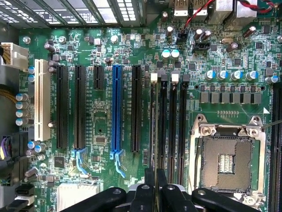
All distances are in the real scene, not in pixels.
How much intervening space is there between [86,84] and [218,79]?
14.2 cm

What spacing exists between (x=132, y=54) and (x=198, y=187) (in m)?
0.16

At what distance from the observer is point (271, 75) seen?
0.17m

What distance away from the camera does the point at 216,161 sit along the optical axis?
0.18 meters

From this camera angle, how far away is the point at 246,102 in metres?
0.17

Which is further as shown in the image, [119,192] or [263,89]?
[263,89]

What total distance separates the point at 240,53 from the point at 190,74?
5.5 cm

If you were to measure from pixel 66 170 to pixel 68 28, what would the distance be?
0.527 feet

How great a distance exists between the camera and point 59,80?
0.18 m

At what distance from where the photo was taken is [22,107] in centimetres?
19.0

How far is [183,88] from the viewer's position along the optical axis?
0.17m

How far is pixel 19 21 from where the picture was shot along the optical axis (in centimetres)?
17.9

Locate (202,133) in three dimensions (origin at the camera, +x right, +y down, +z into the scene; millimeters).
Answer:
(64, 26, 178)

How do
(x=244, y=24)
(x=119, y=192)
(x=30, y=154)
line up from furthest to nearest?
(x=30, y=154) > (x=244, y=24) > (x=119, y=192)

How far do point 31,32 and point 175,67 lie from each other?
166 millimetres

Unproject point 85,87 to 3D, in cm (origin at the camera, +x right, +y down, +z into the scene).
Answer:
(-6.1, -2.3, 19.0)

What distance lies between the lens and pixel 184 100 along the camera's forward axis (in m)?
0.18

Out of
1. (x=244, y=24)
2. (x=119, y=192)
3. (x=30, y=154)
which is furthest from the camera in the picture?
(x=30, y=154)

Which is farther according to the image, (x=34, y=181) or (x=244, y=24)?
(x=34, y=181)

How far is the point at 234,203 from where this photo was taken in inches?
3.25

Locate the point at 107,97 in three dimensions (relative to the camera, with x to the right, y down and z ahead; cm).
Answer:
(-3.7, -1.2, 19.1)

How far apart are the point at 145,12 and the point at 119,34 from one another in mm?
36
